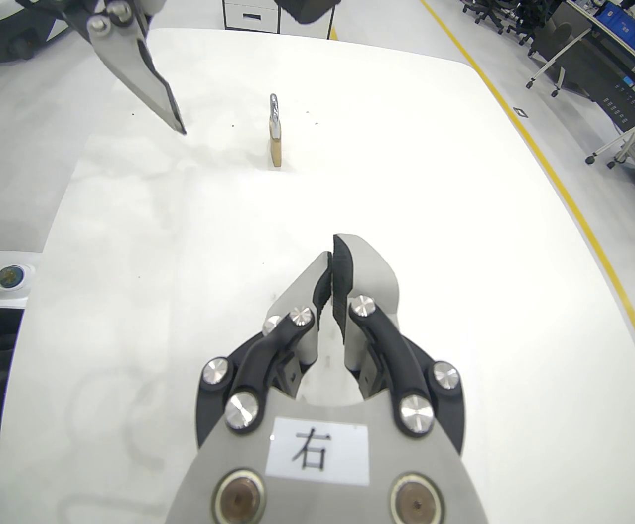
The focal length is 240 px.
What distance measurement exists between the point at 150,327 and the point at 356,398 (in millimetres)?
164

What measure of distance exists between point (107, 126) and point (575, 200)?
8.235 feet

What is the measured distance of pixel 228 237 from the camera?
8.50 inches

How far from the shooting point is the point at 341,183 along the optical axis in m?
0.262

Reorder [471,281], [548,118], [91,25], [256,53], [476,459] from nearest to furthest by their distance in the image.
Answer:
1. [91,25]
2. [476,459]
3. [471,281]
4. [256,53]
5. [548,118]

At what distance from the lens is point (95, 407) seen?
0.484 feet

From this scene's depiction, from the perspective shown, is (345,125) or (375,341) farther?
(345,125)

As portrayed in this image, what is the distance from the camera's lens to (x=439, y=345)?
197 millimetres

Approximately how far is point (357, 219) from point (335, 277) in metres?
0.139

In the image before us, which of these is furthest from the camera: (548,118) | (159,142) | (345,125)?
(548,118)

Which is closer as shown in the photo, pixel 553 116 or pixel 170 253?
pixel 170 253

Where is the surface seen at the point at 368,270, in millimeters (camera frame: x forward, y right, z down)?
(102, 21, 8)

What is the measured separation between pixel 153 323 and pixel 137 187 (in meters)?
0.142

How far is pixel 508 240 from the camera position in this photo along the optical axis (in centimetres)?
25.9

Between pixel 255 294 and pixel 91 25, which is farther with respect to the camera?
pixel 255 294

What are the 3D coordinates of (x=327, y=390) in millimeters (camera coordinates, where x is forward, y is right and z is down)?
(171, 6, 100)

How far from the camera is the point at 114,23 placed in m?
0.111

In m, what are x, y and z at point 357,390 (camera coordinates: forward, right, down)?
(0.174, 0.028, 0.101)

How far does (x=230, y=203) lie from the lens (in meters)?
0.232

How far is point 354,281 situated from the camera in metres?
0.102

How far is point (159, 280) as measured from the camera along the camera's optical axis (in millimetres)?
191

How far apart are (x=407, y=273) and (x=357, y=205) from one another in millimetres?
85

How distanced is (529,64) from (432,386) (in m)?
4.339
